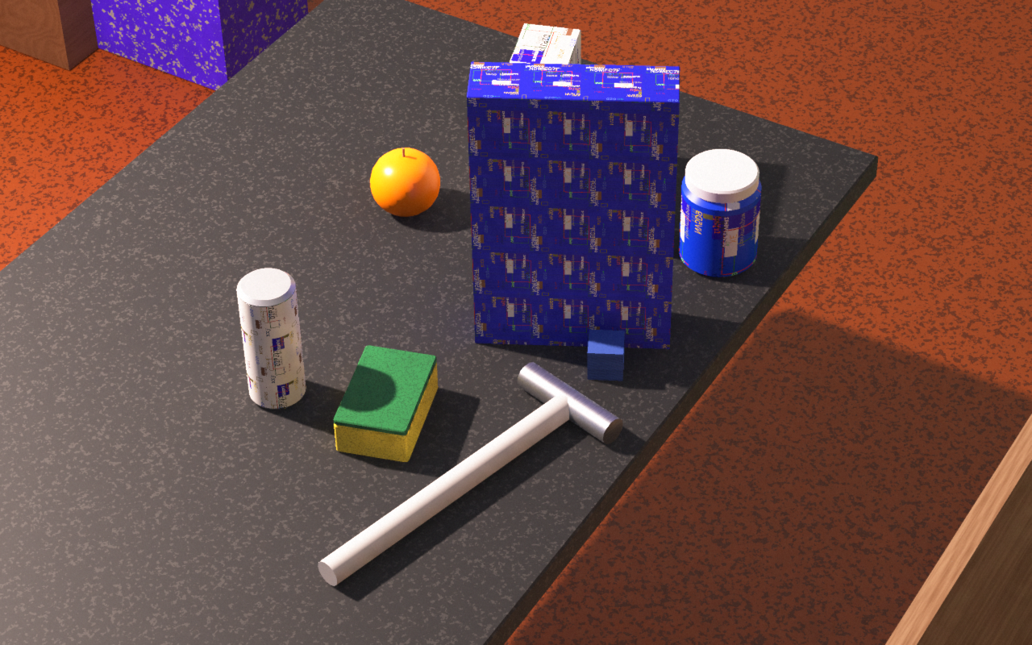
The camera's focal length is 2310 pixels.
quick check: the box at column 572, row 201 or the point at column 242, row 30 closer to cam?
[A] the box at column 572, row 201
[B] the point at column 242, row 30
A

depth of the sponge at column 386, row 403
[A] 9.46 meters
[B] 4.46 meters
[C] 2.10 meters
C

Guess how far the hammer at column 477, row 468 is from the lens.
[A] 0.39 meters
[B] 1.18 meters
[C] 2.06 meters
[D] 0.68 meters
C

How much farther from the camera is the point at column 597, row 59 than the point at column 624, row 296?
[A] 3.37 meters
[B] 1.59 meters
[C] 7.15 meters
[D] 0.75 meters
B

